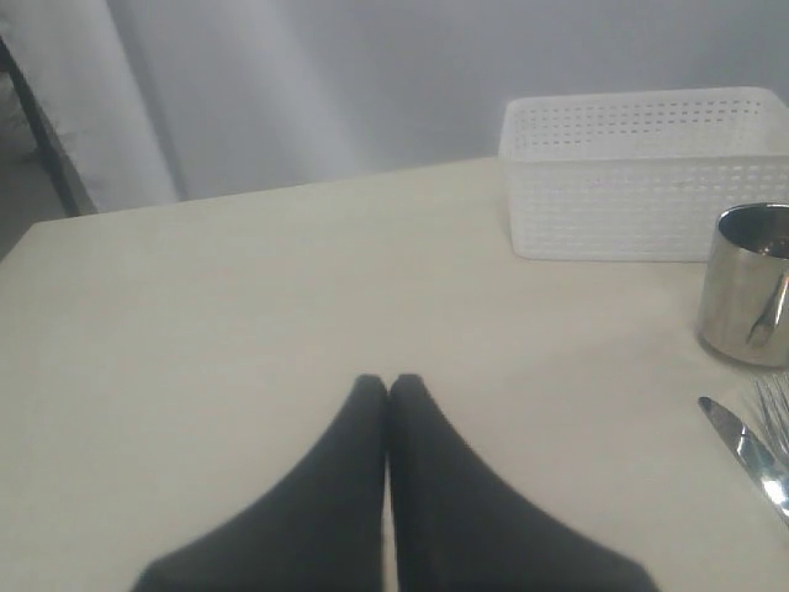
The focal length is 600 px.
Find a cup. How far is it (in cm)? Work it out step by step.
Location: (747, 283)
Edge pixels: (742, 205), (742, 363)
Span in the image = 363 - 205 = 158 px
True span ≈ 9.4 cm
Depth = focal length × true span / span in the image = 600 × 9.4 / 158 = 35.7 cm
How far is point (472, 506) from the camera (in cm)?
7.0
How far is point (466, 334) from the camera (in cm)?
42.8
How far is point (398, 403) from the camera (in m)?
0.101
